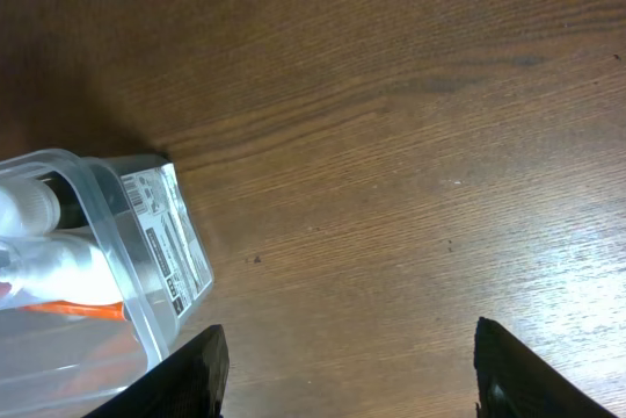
The container at 55,361: offset from the fingertips, in the hand frame?
Answer: 251 mm to the left, 190 mm down and 171 mm forward to reach the container at 55,361.
